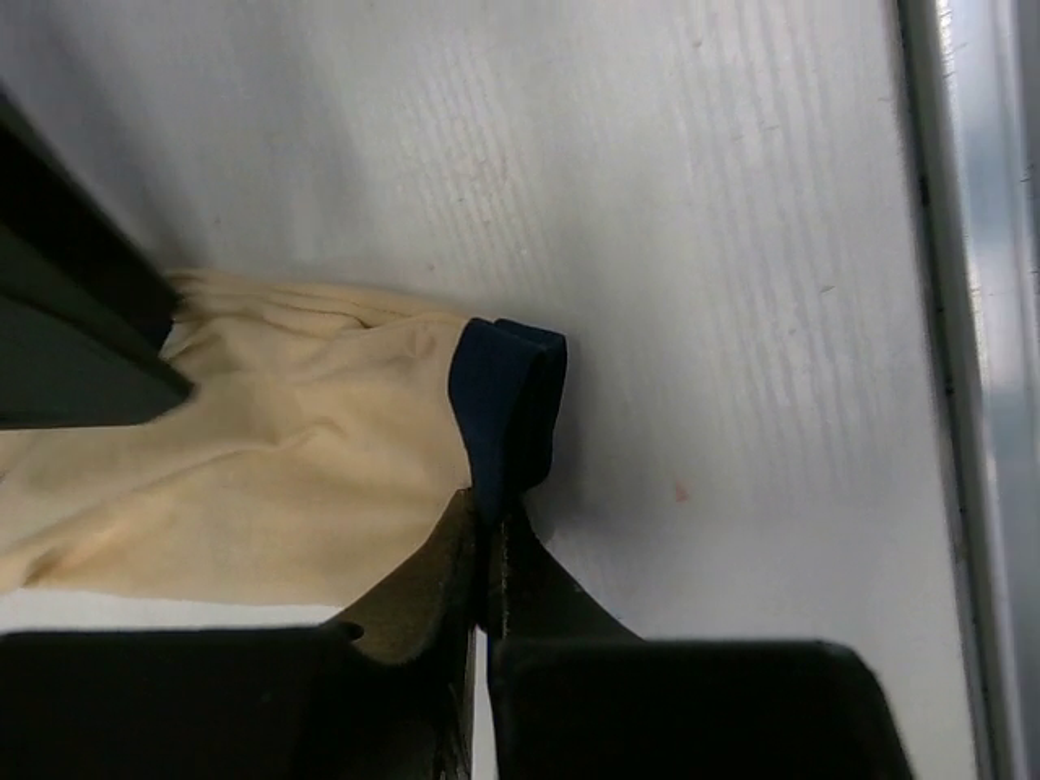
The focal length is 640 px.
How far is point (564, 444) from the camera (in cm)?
14.8
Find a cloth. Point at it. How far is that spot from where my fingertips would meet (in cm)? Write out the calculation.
Where the fingertips would meet: at (495, 500), depth ≈ 14.8 cm
Cloth: at (316, 455), depth ≈ 15.0 cm
Forward = object depth - fingertip depth = 15.0 - 14.8 = 0.2 cm
Right of the fingertips ≈ -4.3 cm
Down from the fingertips ≈ -1.0 cm
Straight-line distance = √(forward² + right² + down²) = √(0.2² + (-4.3)² + (-1.0)²) = 4.4 cm
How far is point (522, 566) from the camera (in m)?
0.096
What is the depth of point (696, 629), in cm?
15.6
